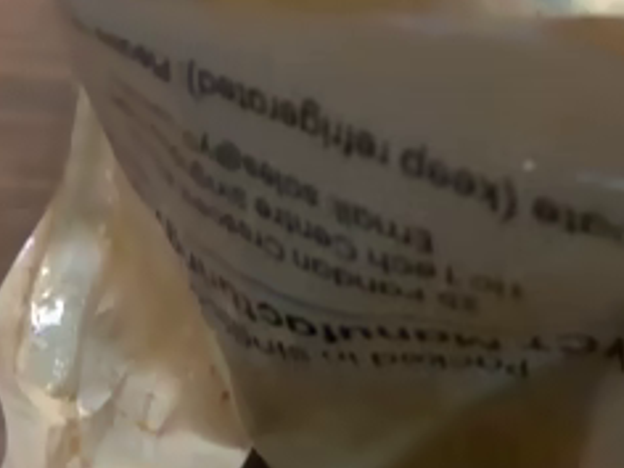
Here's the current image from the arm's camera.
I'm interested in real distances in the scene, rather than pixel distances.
straight-line distance the spot at pixel (67, 173) to the spot at pixel (569, 17) = 15.1 cm
the spot at pixel (22, 88) z distance from camera = 24.9 cm
the spot at pixel (51, 112) ↔ the spot at pixel (22, 88) distance = 1.0 cm
the spot at pixel (51, 112) depth = 25.1 cm
